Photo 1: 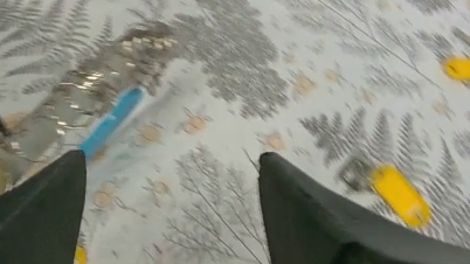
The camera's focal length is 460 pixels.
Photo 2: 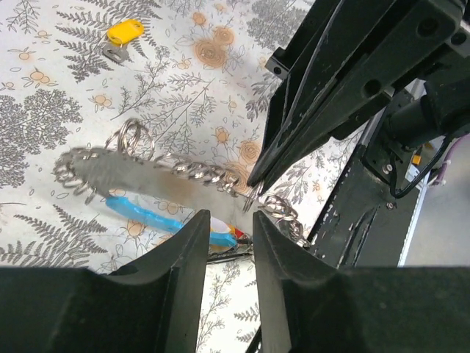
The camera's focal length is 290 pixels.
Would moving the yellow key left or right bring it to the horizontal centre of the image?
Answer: Right.
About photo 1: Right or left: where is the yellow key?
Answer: Right.
